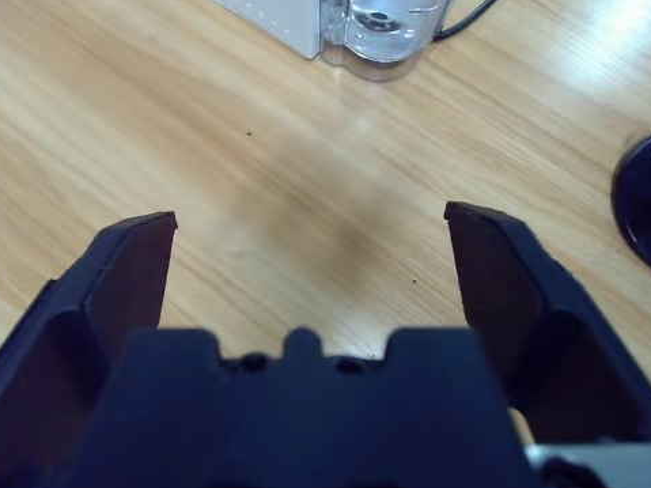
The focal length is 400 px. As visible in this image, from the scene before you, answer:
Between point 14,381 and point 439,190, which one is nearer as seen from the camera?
point 14,381

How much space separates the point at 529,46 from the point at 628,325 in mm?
211

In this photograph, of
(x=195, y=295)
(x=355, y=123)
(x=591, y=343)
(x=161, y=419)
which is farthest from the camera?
(x=355, y=123)

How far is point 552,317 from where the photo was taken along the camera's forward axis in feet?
0.249

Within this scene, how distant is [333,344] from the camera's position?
0.273 meters

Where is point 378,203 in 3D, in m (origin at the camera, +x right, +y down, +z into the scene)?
(0.038, -0.029, 0.289)

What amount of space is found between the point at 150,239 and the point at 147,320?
0.068ft

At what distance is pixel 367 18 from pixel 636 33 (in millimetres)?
223

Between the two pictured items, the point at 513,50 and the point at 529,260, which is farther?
the point at 513,50

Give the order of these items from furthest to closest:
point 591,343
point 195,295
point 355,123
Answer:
1. point 355,123
2. point 195,295
3. point 591,343

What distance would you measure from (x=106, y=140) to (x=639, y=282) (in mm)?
390

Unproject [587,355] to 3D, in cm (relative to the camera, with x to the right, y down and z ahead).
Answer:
(4.5, 1.9, 7.2)

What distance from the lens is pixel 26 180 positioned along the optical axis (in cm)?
28.8

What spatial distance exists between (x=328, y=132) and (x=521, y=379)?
24.2cm

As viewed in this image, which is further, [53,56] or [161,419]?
[53,56]

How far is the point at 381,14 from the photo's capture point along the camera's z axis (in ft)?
0.789

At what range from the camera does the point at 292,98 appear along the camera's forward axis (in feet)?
0.991

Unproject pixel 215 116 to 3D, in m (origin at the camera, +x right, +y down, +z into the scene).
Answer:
(-0.083, -0.097, 0.299)

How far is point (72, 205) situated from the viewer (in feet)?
0.935

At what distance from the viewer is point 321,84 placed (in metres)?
0.304

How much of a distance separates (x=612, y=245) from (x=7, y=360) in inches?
13.17

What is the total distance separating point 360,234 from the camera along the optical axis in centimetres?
28.6

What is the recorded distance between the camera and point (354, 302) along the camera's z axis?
278mm
